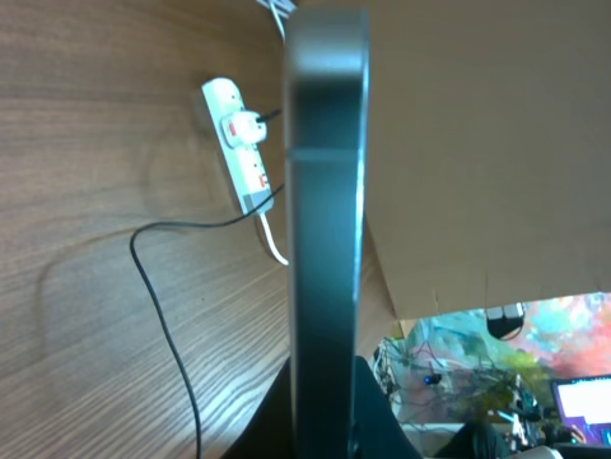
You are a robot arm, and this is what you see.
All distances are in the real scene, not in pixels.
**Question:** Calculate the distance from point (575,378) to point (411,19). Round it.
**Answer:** I get 224 cm.

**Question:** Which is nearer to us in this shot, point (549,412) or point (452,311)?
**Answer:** Point (452,311), it seems.

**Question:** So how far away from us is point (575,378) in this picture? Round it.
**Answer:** The camera is 218 cm from point (575,378).

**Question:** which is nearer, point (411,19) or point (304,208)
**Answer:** The nearer one is point (304,208).

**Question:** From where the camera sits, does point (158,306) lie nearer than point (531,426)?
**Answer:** Yep.

